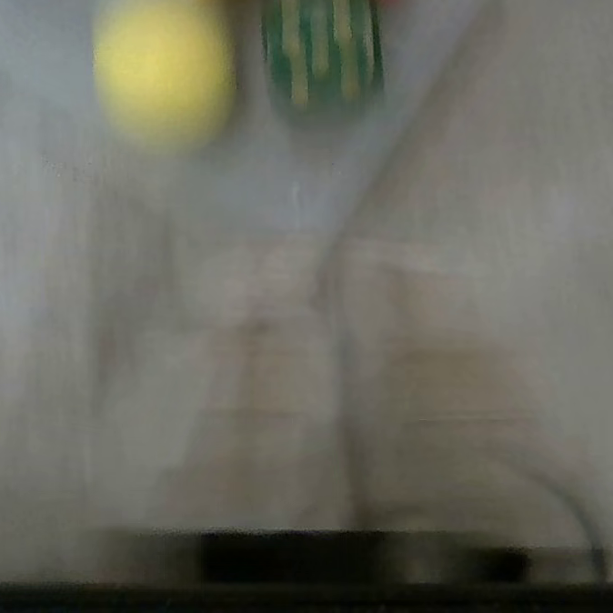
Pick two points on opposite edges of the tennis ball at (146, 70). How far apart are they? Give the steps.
Real size ~ 6.1 cm
Edge pixels: (94, 70), (233, 70)
Size in pixels = 233 - 94 = 139 px
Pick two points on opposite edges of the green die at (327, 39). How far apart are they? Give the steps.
Real size ~ 4.7 cm
Edge pixels: (264, 46), (379, 35)
Size in pixels = sqrt((379 - 264)**2 + (46 - 35)**2) = 116 px
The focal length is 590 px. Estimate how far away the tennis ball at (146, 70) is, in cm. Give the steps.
Depth = focal length * real size / size in pixels = 590 * 6.1 / 139 = 25.9 cm
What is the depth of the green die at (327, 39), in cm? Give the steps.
Depth = focal length * real size / size in pixels = 590 * 4.7 / 116 = 23.9 cm
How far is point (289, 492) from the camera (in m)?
0.39
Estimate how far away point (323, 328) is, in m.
0.34
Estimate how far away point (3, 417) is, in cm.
40.5
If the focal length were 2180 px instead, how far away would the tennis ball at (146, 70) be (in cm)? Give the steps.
Depth = focal length * real size / size in pixels = 2180 * 6.1 / 139 = 95.7 cm
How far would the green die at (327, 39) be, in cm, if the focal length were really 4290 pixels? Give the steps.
Depth = focal length * real size / size in pixels = 4290 * 4.7 / 116 = 173.8 cm
